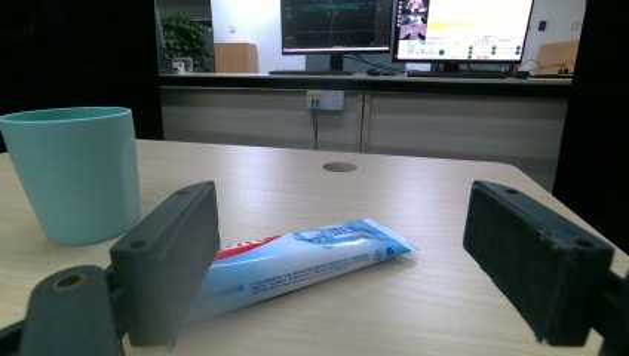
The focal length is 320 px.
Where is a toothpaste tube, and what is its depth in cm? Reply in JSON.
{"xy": [264, 267], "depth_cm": 19.1}
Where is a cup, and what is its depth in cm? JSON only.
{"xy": [70, 144], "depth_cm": 22.6}
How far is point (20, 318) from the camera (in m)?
0.181
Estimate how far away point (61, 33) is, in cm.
112.7
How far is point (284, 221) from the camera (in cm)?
29.6
